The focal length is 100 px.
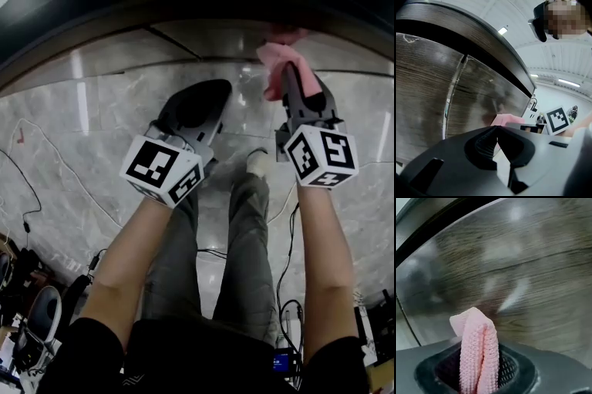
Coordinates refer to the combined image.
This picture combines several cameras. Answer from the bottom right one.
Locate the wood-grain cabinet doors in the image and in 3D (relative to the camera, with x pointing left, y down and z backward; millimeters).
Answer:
(528, 277), at (-36, -18, -96)

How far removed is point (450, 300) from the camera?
120 mm

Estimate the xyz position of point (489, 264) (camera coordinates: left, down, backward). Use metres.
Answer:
(0.004, -0.033, -0.097)

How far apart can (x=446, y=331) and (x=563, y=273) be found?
17.6 cm

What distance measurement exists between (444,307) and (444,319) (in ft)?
0.07

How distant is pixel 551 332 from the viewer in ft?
0.37

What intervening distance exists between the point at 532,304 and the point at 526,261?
47 millimetres

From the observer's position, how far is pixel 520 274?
97 mm

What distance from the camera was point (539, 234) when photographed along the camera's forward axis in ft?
0.26

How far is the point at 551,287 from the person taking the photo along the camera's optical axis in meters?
0.10

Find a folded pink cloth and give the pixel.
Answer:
(475, 354)

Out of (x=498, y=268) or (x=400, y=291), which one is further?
(x=400, y=291)

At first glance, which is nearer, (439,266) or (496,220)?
(496,220)

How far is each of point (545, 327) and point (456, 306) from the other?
0.381 ft

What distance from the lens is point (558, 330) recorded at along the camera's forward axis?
111 millimetres

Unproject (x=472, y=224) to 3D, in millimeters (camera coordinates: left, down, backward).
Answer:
(20, -75, -85)

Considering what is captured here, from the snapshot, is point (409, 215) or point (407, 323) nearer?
point (409, 215)

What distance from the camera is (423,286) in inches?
4.77

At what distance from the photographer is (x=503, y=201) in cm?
7.2
